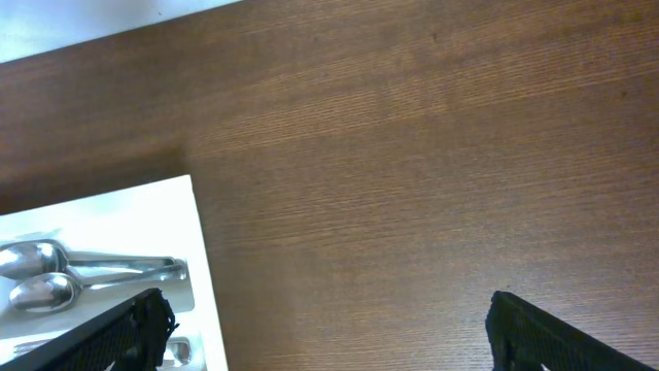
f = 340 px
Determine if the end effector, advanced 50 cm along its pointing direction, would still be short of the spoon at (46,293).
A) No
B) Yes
A
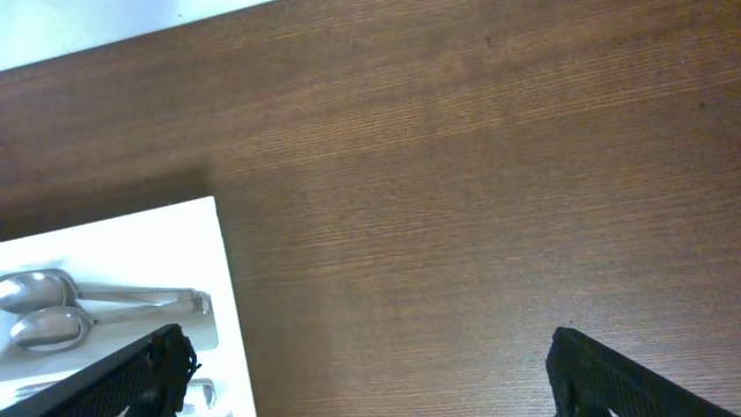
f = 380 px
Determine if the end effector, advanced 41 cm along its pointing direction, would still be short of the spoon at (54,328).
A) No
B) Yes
A
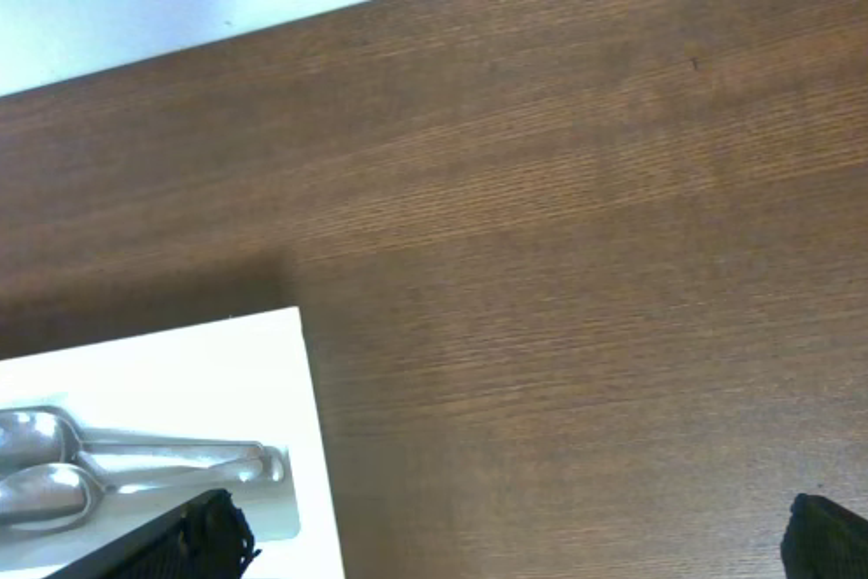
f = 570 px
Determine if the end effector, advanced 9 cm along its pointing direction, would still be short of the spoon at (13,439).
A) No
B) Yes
B
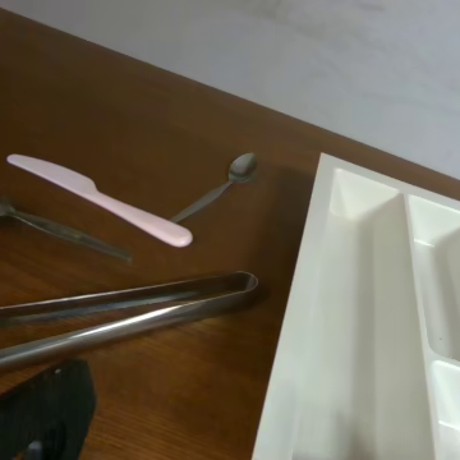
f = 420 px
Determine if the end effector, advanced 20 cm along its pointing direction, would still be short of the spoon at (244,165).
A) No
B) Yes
B
